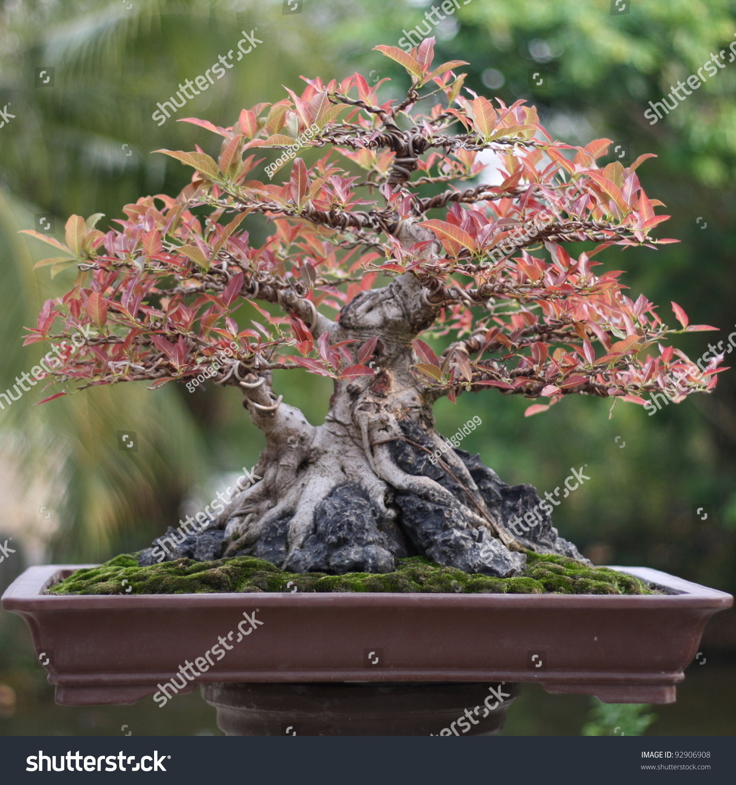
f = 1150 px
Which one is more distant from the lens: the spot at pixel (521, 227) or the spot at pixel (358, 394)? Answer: The spot at pixel (358, 394)
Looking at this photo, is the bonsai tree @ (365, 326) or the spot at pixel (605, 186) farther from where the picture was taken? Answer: The bonsai tree @ (365, 326)
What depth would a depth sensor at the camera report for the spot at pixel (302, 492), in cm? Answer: 98.0 centimetres
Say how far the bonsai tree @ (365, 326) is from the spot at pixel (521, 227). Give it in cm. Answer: 18.5 centimetres
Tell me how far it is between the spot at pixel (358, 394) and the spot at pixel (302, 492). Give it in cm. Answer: 9.8 centimetres
